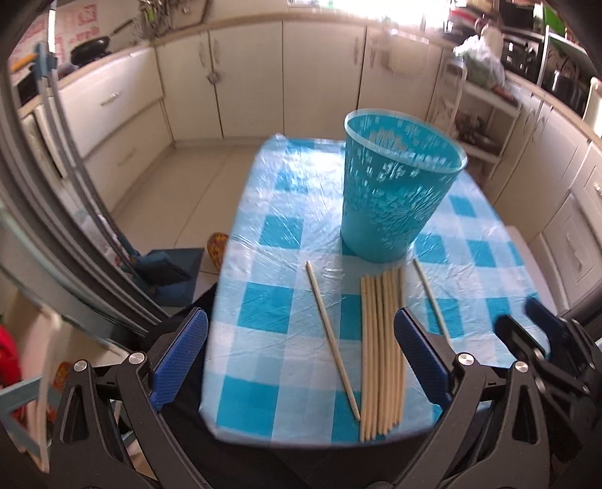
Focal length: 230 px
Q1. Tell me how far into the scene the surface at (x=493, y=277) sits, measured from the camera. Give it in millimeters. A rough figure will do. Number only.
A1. 269

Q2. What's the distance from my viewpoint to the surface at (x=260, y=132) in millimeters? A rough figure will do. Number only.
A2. 1169

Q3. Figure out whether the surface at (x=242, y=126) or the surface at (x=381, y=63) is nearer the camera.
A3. surface at (x=381, y=63)

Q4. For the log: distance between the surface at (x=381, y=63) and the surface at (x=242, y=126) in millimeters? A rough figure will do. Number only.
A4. 805

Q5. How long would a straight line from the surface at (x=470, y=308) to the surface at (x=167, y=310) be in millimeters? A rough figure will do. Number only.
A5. 782

